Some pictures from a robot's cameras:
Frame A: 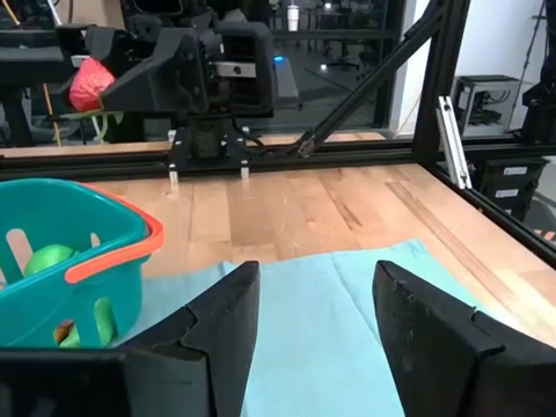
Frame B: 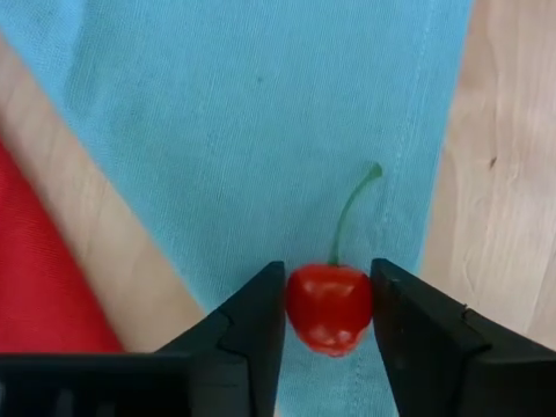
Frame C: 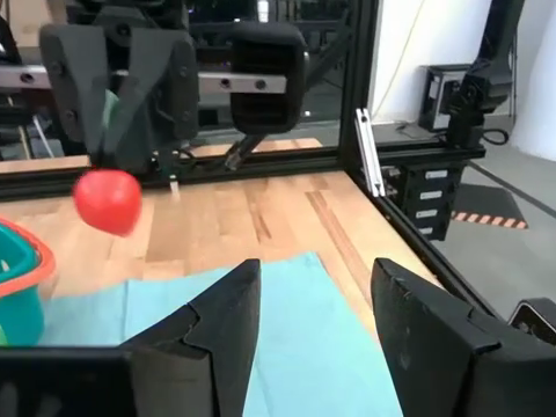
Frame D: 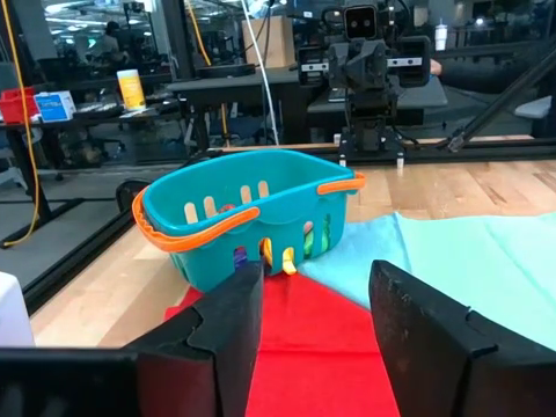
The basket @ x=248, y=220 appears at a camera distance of 0.337 m.
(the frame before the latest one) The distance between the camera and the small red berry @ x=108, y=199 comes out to 0.143 m.
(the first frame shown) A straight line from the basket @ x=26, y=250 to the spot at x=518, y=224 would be 0.531 m long.
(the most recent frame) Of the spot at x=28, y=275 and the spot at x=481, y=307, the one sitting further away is the spot at x=28, y=275.
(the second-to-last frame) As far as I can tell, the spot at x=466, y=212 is 2.080 m from the camera.
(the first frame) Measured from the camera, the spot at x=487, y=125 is 3.104 m away.
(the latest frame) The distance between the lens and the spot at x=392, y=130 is 0.745 m.
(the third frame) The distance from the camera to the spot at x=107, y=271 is 0.437 m.
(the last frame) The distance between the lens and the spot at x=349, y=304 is 0.343 m.
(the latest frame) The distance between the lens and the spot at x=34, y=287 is 0.414 m.
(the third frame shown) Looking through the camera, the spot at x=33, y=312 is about 0.321 m away.
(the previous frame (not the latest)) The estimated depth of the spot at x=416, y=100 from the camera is 3.142 m.
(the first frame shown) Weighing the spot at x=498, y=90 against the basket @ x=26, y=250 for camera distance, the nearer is the basket @ x=26, y=250.
